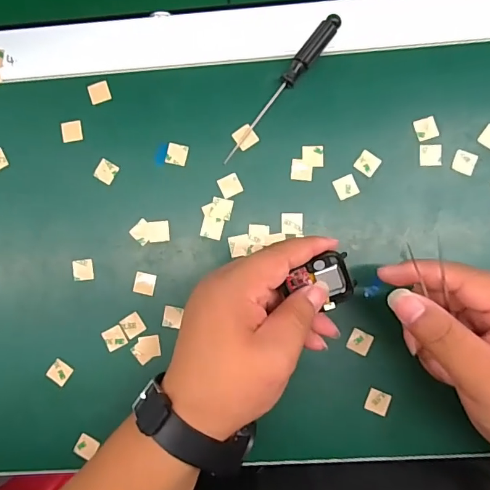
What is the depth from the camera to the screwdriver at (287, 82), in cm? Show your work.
Opposite edges: (339, 16), (224, 161)
Actual size across the line of sight ≈ 13.7 cm
Size in the image = sqrt((339 - 224)^2 + (161 - 16)^2) = 185 px
Focal length ≈ 440 px
Depth = focal length * actual size / size in the image = 440 * 13.7 / 185 = 32.6 cm
